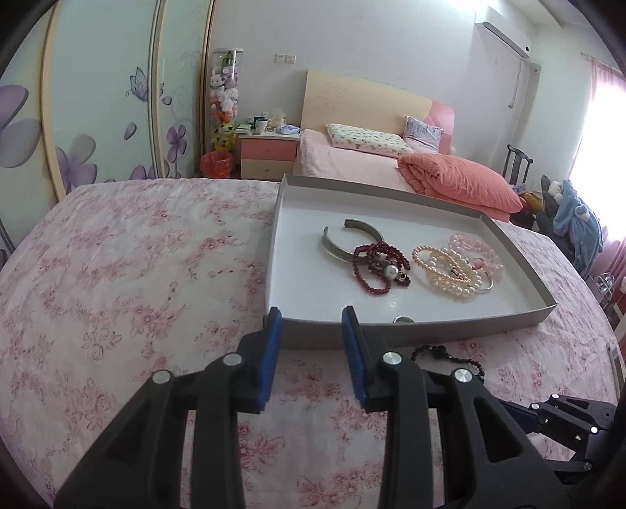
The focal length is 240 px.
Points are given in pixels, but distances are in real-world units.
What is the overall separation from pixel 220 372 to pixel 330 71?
7.282ft

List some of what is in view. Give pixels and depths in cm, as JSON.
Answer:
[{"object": "pillow", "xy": [366, 143], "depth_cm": 157.2}, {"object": "small pink night table", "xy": [268, 155], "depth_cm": 172.1}, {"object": "flowery pink cloth", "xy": [129, 274], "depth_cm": 17.1}, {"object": "bed", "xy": [376, 165], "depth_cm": 144.0}, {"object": "folded pink blanket", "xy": [458, 182], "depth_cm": 99.5}]

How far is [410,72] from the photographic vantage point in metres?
1.588

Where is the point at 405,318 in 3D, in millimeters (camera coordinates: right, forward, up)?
(75, 179, -51)

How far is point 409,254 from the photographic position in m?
0.247

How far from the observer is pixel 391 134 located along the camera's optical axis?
184.4 cm

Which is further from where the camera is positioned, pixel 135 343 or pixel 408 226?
pixel 408 226

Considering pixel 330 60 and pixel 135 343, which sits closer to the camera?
pixel 135 343

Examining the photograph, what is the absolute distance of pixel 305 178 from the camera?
0.286 m

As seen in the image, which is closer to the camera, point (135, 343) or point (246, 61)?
point (135, 343)

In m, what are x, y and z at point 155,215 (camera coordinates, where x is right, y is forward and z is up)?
(-0.188, 0.242, 0.048)

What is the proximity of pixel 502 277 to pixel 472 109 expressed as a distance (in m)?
2.651

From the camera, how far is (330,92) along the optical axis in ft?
5.481

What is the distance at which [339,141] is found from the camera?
5.115 feet

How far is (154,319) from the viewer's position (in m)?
0.145

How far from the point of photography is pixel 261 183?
33.5 centimetres

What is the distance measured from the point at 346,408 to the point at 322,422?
1.8 cm

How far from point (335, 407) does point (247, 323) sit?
0.082 meters
